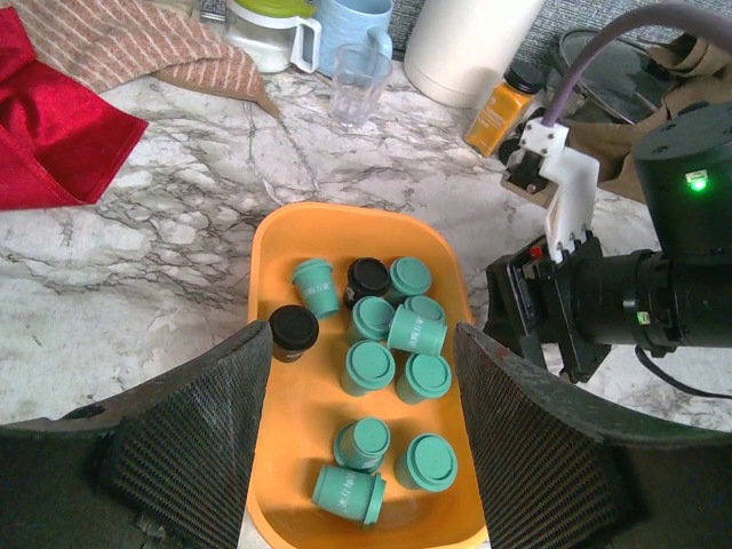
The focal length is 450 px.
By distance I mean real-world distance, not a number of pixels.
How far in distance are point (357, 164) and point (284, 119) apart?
0.095 metres

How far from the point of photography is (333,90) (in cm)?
49.5

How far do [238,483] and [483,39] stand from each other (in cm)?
56.4

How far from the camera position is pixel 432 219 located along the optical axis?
477 millimetres

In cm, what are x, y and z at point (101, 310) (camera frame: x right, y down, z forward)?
(-19.1, 2.5, 32.1)

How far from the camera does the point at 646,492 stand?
1.99 inches

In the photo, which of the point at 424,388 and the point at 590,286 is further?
the point at 424,388

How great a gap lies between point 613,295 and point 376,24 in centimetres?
40.2

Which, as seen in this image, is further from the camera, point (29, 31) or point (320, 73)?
point (320, 73)

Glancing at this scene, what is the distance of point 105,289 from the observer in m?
0.330

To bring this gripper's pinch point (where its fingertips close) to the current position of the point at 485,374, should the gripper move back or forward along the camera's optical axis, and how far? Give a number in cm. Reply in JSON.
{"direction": "back", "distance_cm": 4.1}

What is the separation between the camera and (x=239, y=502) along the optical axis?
115 mm

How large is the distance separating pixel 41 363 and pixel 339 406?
0.661 ft

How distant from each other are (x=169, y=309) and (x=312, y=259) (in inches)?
4.52

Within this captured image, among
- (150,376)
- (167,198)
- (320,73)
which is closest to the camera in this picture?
(150,376)

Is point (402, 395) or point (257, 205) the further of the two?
point (257, 205)

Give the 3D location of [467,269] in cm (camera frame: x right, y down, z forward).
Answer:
(10.2, -0.7, 45.2)

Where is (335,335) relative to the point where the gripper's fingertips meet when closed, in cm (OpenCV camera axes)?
(-1.8, 3.0, 21.2)

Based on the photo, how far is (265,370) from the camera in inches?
5.64

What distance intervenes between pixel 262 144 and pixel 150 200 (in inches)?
5.14

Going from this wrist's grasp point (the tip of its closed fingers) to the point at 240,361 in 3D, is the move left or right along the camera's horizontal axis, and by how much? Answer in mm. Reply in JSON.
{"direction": "left", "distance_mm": 26}

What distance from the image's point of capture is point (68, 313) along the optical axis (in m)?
0.313

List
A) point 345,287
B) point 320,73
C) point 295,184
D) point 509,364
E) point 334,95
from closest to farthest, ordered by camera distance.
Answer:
point 509,364, point 345,287, point 295,184, point 334,95, point 320,73

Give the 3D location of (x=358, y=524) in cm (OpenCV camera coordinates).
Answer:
(-0.5, 16.1, 28.9)

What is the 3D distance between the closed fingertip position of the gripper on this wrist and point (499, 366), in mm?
61

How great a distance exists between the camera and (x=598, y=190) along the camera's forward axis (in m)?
0.603

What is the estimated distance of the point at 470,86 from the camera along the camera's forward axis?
577 millimetres
